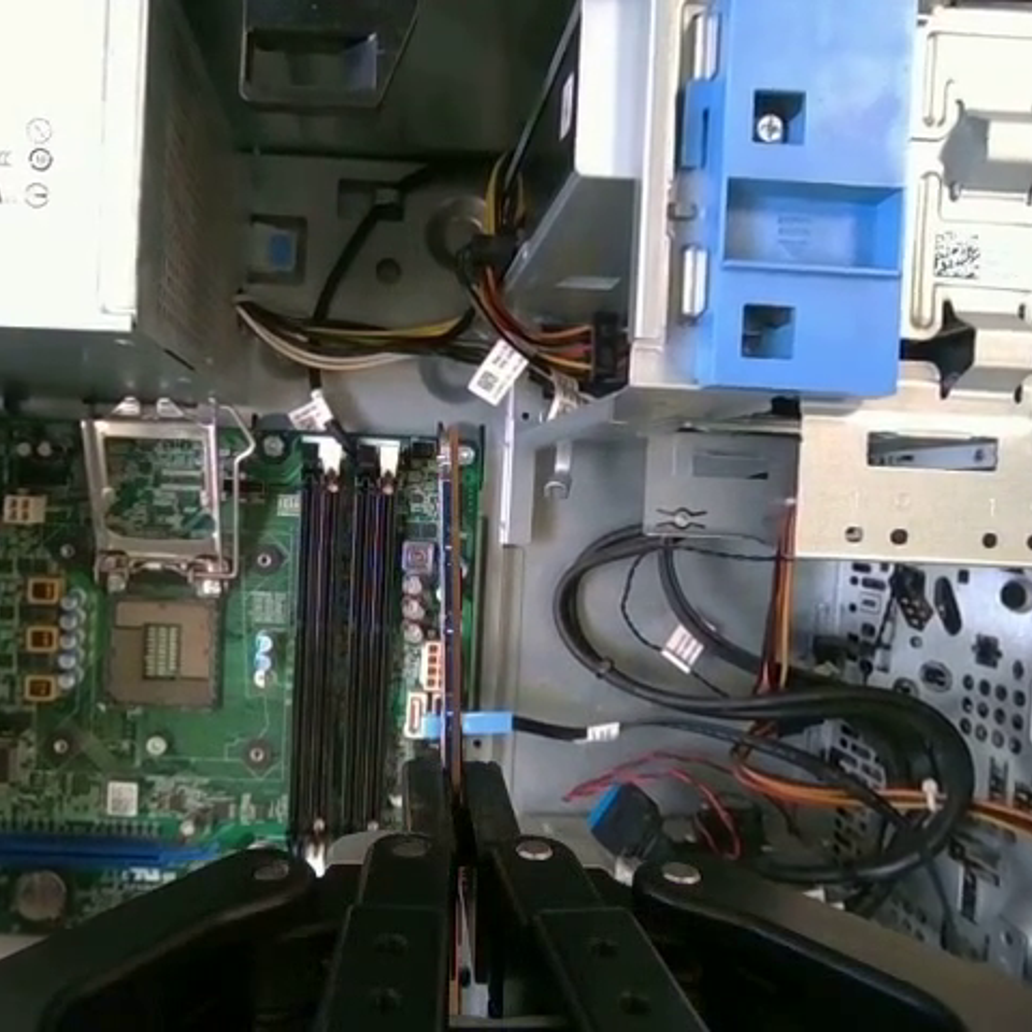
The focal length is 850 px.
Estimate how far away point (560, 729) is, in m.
0.325
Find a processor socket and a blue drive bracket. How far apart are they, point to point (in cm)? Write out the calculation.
Processor socket: at (164, 646), depth ~ 32.3 cm
Blue drive bracket: at (792, 194), depth ~ 17.4 cm
Difference in the image plane ~ 20.4 cm
Depth difference = 32.3 - 17.4 = 14.9 cm
Straight-line distance = sqrt(difference in the image plane**2 + depth difference**2) = sqrt(20.4**2 + 14.9**2) = 25.3 cm
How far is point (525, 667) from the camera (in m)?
0.341
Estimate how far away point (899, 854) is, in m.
0.246
